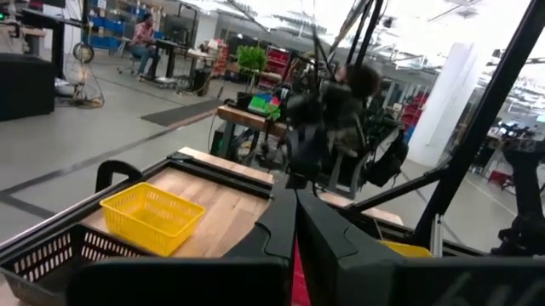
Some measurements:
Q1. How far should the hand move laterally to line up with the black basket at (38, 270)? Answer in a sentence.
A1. The left-right offset of the black basket at (38, 270) with respect to the end effector is 32.3 centimetres left.

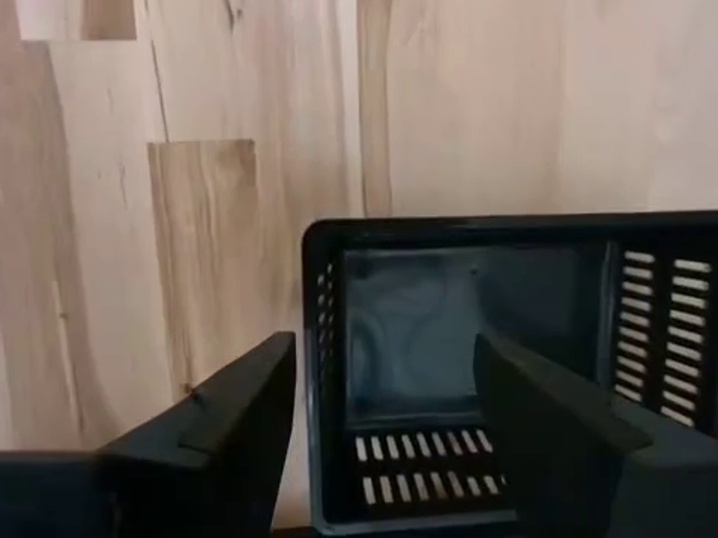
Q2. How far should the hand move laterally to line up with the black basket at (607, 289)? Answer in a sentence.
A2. The left-right offset of the black basket at (607, 289) with respect to the end effector is 11.5 centimetres right.

